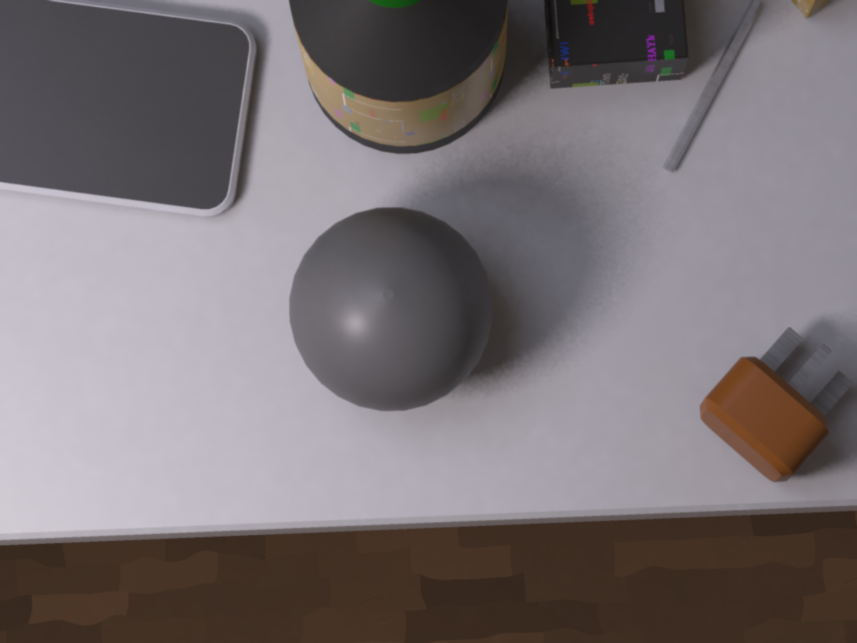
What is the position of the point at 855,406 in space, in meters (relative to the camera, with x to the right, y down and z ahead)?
(0.143, 0.029, 1.083)

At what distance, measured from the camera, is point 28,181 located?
1089 mm

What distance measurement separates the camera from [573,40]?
1.064 metres

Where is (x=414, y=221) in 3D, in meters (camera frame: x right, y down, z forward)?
(-0.004, -0.032, 1.040)

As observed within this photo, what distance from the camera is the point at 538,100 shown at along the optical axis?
109.9cm

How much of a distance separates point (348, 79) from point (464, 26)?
40 mm

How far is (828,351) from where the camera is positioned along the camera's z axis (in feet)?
3.456

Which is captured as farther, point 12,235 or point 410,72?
point 12,235

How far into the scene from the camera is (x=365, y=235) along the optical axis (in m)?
1.034

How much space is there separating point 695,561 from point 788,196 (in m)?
0.870

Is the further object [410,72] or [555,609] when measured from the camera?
[555,609]

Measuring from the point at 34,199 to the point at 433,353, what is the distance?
0.160 metres

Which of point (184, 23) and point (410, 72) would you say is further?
point (184, 23)

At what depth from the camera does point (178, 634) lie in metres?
1.941

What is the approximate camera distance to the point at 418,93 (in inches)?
39.36

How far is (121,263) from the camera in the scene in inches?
43.05

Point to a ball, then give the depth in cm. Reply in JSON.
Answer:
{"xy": [391, 308], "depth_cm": 102.3}

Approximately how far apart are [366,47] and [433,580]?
98.9 cm
